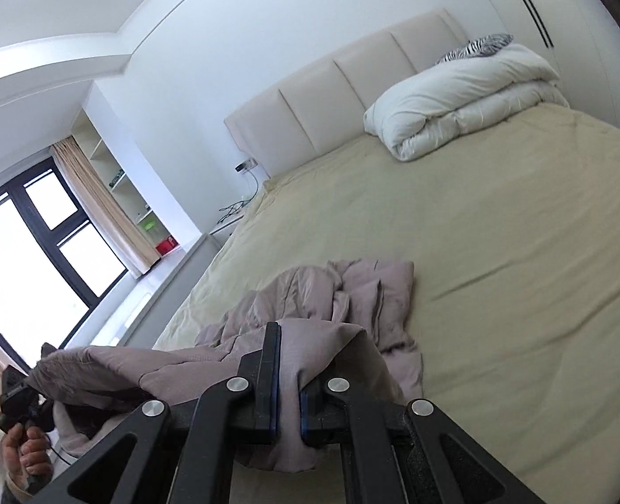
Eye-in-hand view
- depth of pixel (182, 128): 2.4 m
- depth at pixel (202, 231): 2.7 m
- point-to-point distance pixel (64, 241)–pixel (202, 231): 1.8 m
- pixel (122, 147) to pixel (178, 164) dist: 0.7 m
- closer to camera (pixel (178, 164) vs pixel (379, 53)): Pixel (379, 53)
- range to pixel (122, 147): 2.3 m
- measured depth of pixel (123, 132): 2.2 m
